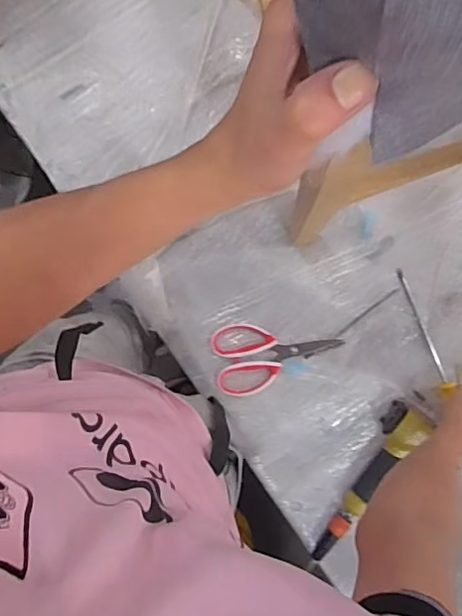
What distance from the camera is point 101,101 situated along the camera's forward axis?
2.791ft

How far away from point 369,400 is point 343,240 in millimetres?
237

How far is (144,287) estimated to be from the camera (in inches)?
32.52

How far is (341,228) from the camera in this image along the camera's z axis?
0.826 meters

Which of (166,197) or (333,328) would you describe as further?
(333,328)

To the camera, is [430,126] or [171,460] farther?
[171,460]

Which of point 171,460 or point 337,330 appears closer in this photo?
point 171,460

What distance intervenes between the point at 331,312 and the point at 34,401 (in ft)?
1.620

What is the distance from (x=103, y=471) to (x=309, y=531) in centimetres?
56.2

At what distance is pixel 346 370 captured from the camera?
2.708ft

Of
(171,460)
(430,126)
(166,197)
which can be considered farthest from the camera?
(171,460)

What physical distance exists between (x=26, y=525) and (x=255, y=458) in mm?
644

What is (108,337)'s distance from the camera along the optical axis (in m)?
0.787

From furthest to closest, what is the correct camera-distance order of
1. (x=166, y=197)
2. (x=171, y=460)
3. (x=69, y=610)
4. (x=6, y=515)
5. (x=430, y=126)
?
(x=171, y=460) → (x=166, y=197) → (x=430, y=126) → (x=6, y=515) → (x=69, y=610)

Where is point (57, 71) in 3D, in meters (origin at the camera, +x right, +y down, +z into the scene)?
(-0.247, -0.336, 0.859)

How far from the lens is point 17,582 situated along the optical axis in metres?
0.201

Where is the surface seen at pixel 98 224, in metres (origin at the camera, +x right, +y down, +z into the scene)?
(-0.072, -0.045, 0.320)

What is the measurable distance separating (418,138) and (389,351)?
0.593 m

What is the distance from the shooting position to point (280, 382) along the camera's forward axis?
0.836 metres

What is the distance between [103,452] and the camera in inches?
14.72

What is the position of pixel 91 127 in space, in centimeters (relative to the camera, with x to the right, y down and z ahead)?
(-19.7, -25.5, 84.8)

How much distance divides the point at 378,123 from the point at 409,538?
0.335 m

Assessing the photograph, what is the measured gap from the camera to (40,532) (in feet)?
0.767
